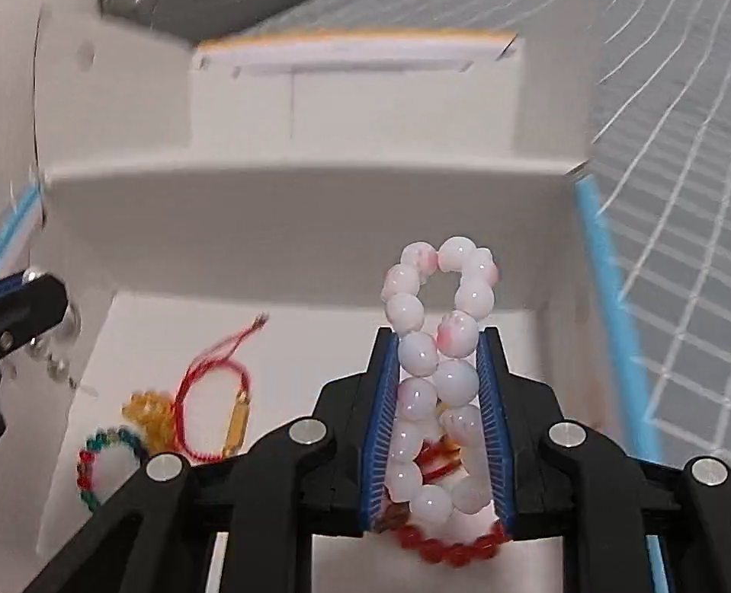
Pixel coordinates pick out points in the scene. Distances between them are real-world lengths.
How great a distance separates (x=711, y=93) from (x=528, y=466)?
66.7 centimetres

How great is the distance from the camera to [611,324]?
0.160m

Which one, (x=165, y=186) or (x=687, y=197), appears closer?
(x=165, y=186)

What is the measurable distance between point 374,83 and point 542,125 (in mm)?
184

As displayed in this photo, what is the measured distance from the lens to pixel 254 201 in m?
0.250

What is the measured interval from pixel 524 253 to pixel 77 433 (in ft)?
1.066

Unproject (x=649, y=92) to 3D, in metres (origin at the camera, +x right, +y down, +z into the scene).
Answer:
(0.361, -0.257, 0.479)

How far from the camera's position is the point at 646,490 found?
6.4 centimetres

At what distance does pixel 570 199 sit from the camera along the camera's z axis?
0.214m

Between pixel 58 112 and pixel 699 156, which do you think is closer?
pixel 58 112

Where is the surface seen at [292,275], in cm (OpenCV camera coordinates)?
(-4.7, -1.3, 29.8)

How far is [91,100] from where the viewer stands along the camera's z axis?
297mm

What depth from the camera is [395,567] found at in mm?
218

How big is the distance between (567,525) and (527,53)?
43.0 centimetres

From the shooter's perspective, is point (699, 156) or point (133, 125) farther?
point (699, 156)

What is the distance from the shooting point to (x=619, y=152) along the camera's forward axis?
40.4cm

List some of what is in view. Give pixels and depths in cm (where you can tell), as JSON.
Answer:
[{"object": "pink-white bead bracelet", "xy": [439, 365]}, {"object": "box", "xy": [308, 205], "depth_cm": 24.7}, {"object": "multicolour bead bracelet", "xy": [106, 456]}]

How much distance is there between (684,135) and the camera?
0.418m
